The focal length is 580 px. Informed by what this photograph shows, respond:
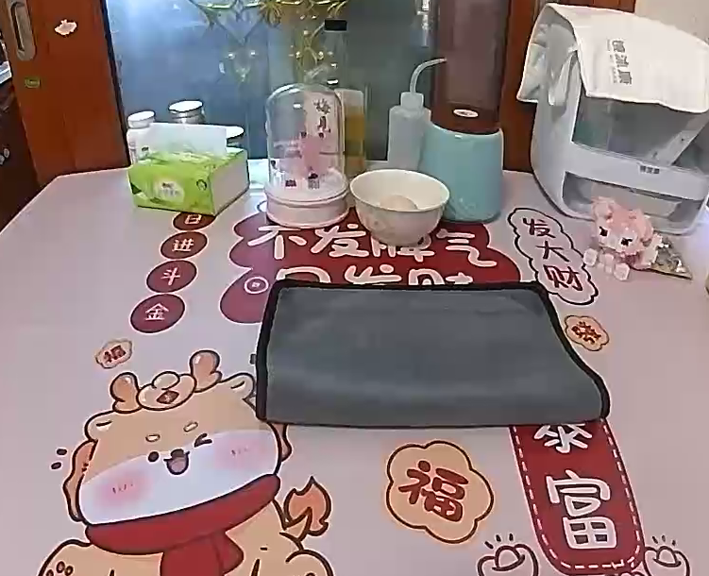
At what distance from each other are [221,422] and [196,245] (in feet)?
0.96

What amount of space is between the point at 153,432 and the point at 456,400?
24.6cm

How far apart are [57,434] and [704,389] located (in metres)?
0.62

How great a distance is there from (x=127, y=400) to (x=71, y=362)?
0.09 metres

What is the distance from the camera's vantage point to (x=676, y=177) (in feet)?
2.36

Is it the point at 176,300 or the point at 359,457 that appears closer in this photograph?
the point at 359,457

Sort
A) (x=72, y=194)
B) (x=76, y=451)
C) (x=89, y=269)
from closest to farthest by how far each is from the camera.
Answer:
(x=76, y=451) → (x=89, y=269) → (x=72, y=194)

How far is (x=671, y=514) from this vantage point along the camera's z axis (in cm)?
39.2

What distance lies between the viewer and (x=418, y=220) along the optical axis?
2.118ft

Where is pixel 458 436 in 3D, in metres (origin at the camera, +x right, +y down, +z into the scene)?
(0.084, 0.115, 0.447)

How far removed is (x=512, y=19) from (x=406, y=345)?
22.73 inches

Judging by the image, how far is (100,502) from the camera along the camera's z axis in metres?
0.38

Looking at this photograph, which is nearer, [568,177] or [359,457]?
[359,457]

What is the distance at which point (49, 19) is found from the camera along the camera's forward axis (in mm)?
769

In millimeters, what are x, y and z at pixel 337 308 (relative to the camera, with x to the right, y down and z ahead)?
(-16, 19, 557)

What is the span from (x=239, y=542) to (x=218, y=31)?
758 mm

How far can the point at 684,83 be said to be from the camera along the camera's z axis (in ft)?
2.10

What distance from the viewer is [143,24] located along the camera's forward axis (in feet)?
2.63

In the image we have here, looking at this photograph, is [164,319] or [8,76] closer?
[164,319]

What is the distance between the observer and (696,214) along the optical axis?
0.77 metres

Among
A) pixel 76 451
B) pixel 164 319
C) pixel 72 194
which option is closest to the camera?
pixel 76 451

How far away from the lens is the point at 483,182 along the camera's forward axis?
0.71 meters

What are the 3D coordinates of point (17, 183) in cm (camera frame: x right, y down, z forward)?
(-124.0, -47.0, 192.9)
